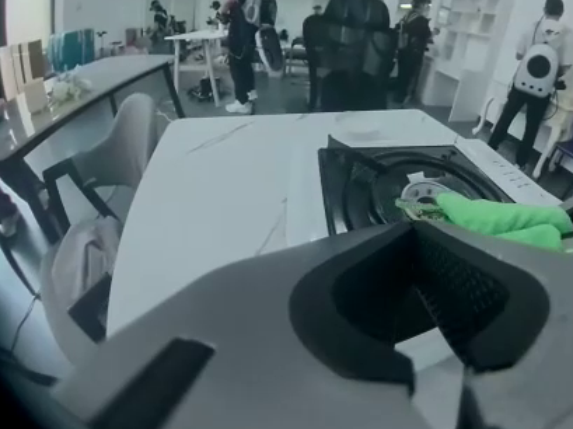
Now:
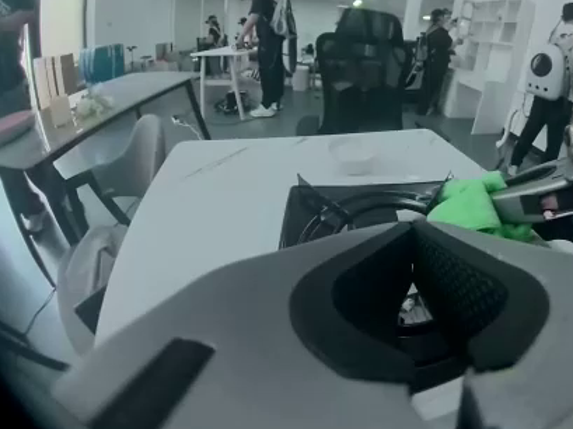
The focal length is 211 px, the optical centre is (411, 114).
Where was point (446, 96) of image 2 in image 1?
[423, 83]
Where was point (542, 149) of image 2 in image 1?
[519, 137]
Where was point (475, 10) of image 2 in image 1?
[455, 0]
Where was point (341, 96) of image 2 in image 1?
[325, 80]
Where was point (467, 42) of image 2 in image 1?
[445, 32]
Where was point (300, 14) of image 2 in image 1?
out of view
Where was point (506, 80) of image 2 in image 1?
[483, 70]
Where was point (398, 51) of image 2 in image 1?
[379, 37]
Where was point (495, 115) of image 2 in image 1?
[471, 103]
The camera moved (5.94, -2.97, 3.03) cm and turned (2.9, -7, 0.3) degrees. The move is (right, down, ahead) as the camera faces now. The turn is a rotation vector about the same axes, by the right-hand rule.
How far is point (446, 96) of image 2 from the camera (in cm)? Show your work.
Same point in image 1: (423, 83)
Lens distortion: small
Without the rotation = (423, 83) rotated by (-2.9, 7, -0.3) degrees = (449, 93)
Shift in x = 449 - 446 = 3 px, too small to triangulate
Depth by eye ≈ 331.1 cm
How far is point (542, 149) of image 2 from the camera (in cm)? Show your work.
Same point in image 1: (519, 137)
Lens distortion: too large to triangulate
Depth by eye ≈ 231.5 cm
